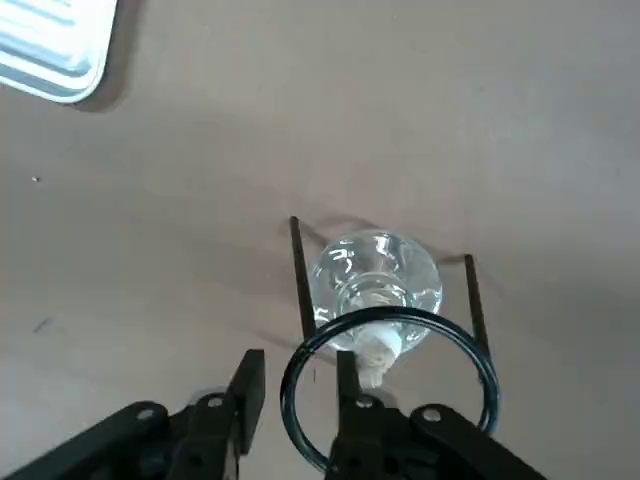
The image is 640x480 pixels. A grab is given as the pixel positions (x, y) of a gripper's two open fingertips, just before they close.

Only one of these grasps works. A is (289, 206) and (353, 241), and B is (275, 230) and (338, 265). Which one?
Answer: B

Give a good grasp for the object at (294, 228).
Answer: [[264, 268], [335, 244]]

